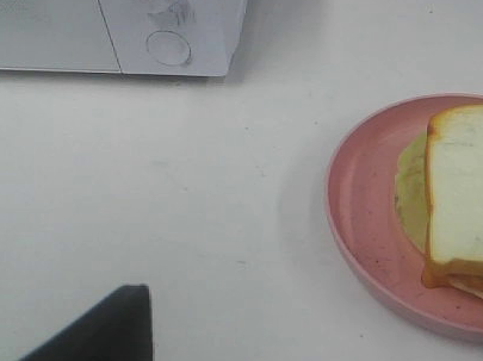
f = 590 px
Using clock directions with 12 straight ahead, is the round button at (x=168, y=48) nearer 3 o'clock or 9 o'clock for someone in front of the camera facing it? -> 3 o'clock
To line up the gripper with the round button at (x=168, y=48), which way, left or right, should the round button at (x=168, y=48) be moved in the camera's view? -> Right
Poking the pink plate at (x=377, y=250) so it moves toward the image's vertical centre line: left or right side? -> Right
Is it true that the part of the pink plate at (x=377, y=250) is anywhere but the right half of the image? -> No
